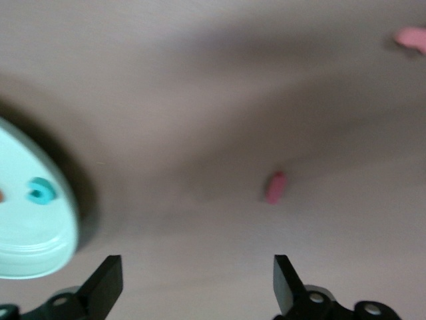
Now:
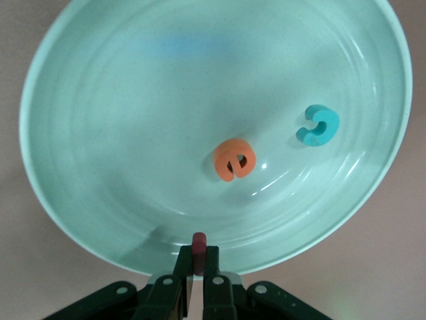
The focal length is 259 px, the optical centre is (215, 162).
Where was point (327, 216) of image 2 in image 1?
[53, 257]
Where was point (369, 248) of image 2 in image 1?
[133, 300]
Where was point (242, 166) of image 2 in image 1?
out of view
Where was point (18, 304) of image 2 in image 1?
out of view
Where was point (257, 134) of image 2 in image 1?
out of view
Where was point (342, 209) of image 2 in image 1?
[60, 256]
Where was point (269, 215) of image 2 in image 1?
[22, 242]
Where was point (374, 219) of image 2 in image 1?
[126, 277]
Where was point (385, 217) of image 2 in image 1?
[137, 279]
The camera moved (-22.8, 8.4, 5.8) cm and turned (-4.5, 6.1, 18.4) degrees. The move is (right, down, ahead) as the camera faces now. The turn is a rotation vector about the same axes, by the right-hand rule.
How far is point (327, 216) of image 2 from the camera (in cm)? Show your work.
Same point in image 1: (53, 257)
Lens distortion: small
Corrected for the turn = (53, 257) rotated by (4.5, -6.1, -18.4) degrees = (56, 292)
Shift in x = 56 - 327 = -271 px
Pixels from centre = 56 - 215 = -159 px
Depth = (focal length * move right - pixels from centre * move ahead) / shift = (259 * (-22.8) - (-159) * 5.8) / (-271) = (-5905.2 - (-922.2)) / (-271) = -4983 / (-271) = 18.4 cm
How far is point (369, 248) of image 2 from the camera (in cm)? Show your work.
Same point in image 1: (133, 300)
Lens distortion: small
Corrected for the turn = (133, 300) rotated by (4.5, -6.1, -18.4) degrees = (151, 301)
Shift in x = 151 - 369 = -218 px
Pixels from centre = 151 - 215 = -64 px
Depth = (focal length * move right - pixels from centre * move ahead) / shift = (259 * (-22.8) - (-64) * 5.8) / (-218) = (-5905.2 - (-371.2)) / (-218) = -5534 / (-218) = 25.4 cm
